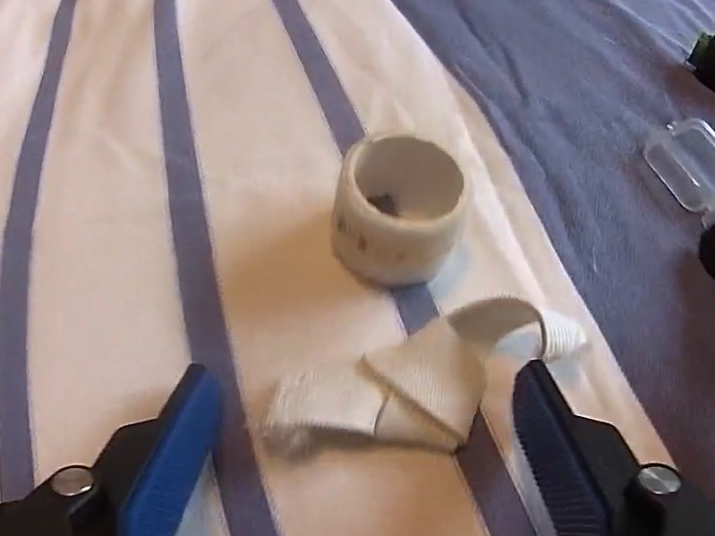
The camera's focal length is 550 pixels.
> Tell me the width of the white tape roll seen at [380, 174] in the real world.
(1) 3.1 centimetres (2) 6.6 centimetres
1
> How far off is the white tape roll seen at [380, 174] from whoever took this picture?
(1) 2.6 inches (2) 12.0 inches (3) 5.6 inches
3
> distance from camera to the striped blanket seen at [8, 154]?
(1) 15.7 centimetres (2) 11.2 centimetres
1
